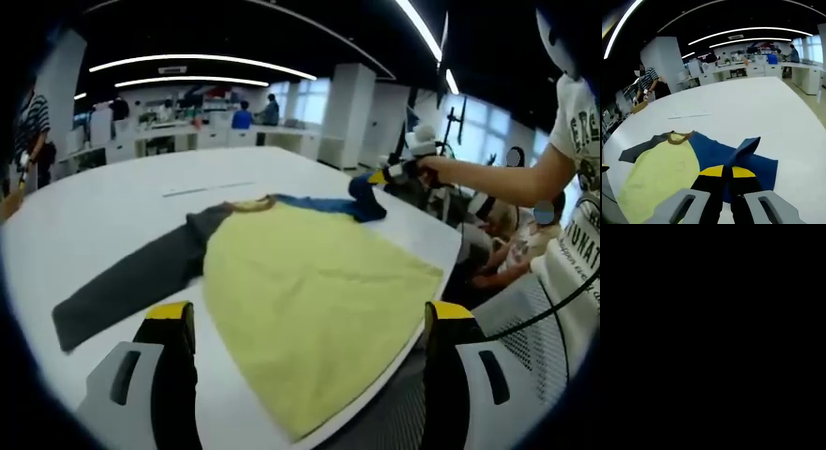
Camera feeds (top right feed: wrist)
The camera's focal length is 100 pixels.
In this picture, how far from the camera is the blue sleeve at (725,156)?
Its depth is about 9.0 in.
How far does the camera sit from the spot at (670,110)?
I'd say 27.1 in.
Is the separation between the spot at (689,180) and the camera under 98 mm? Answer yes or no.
no
